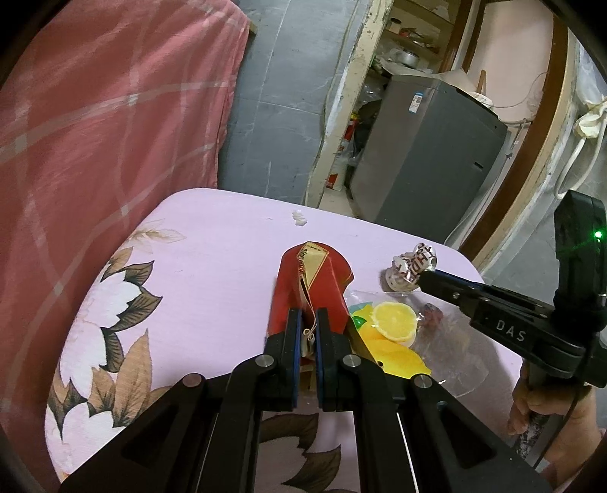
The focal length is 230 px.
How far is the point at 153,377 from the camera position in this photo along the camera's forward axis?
98mm

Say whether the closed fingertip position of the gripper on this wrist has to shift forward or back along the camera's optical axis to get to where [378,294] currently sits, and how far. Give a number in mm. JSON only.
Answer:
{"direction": "forward", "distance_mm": 69}

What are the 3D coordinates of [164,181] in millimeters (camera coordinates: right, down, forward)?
(-162, -86, 223)

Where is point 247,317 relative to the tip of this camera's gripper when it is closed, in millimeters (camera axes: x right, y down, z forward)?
(-38, 7, 20)

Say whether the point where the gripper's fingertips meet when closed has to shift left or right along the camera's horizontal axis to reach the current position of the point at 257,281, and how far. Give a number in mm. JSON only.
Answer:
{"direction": "left", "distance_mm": 36}

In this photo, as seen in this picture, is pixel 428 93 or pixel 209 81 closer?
pixel 209 81

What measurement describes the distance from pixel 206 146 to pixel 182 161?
0.080 meters

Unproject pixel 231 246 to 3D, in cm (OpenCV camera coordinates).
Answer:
(-6.3, -0.8, 19.5)

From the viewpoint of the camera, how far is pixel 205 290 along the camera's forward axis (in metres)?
0.155

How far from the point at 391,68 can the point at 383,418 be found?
1770 millimetres

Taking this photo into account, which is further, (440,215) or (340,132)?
(440,215)

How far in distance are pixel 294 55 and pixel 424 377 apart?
1.724 ft

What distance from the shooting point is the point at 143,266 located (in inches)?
5.87

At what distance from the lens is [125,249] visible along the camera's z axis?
15.4 cm

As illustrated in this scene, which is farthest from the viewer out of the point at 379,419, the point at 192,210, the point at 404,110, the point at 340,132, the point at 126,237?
the point at 404,110

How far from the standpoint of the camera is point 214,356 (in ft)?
0.404

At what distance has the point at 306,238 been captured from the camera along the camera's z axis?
231 millimetres

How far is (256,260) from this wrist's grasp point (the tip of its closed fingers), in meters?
0.078

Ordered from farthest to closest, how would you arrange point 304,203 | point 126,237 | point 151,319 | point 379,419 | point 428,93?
point 428,93 > point 304,203 > point 126,237 > point 151,319 > point 379,419

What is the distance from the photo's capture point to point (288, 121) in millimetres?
440

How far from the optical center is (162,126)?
6.87 inches

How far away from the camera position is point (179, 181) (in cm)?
26.5

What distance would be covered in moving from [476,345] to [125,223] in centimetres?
35.6

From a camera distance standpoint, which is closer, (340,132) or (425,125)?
(340,132)

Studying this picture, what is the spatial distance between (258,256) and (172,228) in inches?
3.42

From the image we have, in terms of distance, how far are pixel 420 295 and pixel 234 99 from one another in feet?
1.623

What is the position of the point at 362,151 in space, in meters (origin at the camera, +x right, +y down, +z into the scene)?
(0.340, -0.614, 1.247)
